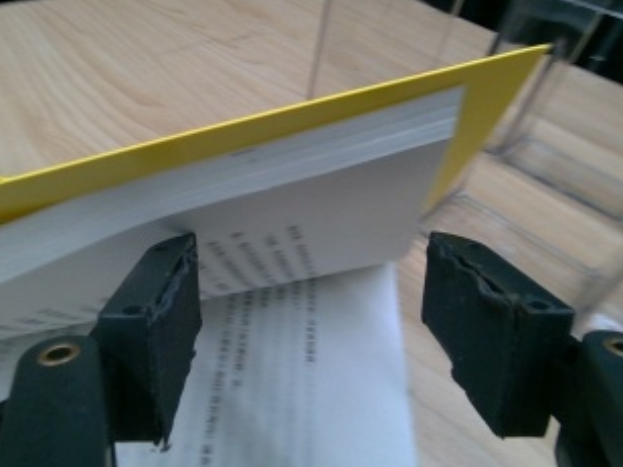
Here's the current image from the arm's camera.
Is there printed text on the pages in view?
Yes, there are blurry lines of printed text on the pages.
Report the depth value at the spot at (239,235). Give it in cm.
12.3 centimeters
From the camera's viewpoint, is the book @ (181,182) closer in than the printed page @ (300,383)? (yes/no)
Yes
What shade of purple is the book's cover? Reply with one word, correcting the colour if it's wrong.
Yellow
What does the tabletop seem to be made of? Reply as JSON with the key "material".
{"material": "wood"}
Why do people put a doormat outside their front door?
It lets people wipe dirt and water off their shoes before going inside.
